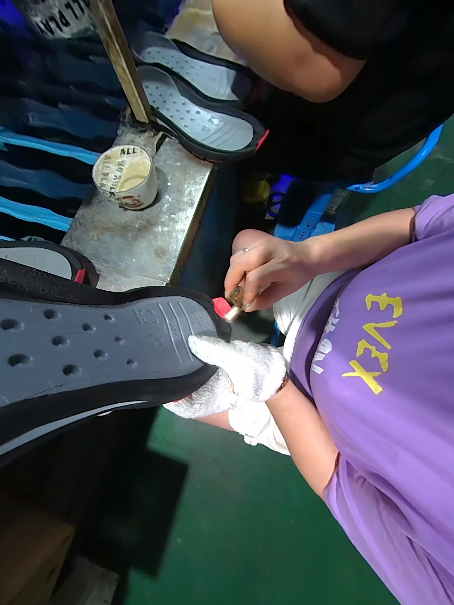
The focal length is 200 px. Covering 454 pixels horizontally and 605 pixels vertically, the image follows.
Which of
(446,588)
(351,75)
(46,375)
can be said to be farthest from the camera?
(351,75)

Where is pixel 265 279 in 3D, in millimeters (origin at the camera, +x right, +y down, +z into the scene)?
(41, -25, 210)

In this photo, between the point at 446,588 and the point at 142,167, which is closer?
the point at 446,588

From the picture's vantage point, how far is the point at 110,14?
271mm

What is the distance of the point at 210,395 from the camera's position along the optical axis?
0.19m

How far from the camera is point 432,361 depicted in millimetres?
165

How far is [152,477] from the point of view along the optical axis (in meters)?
0.92

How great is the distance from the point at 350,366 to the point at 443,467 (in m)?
0.09

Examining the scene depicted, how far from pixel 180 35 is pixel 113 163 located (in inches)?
19.92

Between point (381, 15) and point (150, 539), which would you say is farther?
point (150, 539)

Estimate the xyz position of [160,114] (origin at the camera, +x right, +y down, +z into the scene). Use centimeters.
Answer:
(-13.6, -38.4, 40.3)

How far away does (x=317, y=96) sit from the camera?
268mm

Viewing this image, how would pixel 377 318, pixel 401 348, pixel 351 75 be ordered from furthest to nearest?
pixel 351 75, pixel 377 318, pixel 401 348

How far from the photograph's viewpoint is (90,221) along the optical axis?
1.331 ft

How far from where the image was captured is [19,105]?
594 millimetres

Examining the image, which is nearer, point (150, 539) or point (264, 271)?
point (264, 271)

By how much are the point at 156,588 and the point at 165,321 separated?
134.2 centimetres

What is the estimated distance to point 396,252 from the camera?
0.25m

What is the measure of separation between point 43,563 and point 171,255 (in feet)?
2.38

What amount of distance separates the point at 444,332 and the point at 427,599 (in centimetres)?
18.3

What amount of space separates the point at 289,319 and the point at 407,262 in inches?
10.59

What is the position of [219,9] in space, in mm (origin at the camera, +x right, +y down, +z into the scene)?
(-12, -476, 321)

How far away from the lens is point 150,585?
2.725 ft
